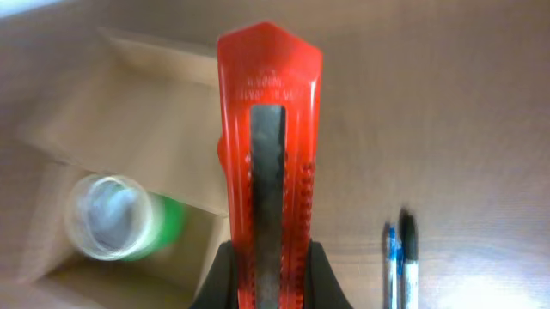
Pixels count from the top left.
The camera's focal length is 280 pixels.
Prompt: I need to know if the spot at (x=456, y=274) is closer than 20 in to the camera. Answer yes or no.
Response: Yes.

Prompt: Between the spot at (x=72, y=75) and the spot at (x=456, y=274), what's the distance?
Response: Around 22.6 in.

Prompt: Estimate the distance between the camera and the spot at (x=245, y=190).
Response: Around 2.9 in.

